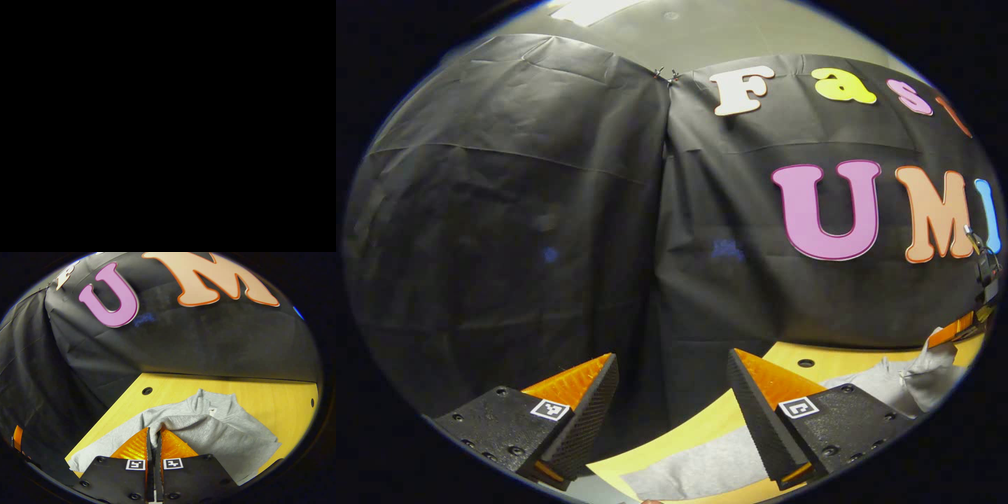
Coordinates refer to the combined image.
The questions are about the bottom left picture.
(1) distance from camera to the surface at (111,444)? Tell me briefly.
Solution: The depth of the surface at (111,444) is 0.297 m.
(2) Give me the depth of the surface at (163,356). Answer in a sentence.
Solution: From the lens, the surface at (163,356) is about 0.470 m away.
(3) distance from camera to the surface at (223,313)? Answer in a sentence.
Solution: By my estimate, the surface at (223,313) is 0.257 m from the camera.
